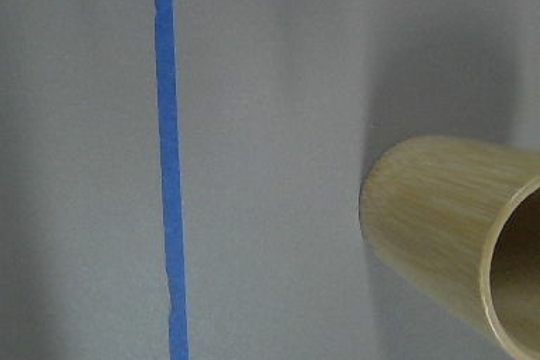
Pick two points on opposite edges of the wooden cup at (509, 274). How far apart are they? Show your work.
Real size ≈ 7.3 cm
Edges: (498, 344), (530, 152)
Size in the image = sqrt((530 - 498)^2 + (344 - 152)^2) = 195 px
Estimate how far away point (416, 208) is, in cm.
28.5
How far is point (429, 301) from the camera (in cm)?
36.5
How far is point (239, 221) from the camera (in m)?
0.350
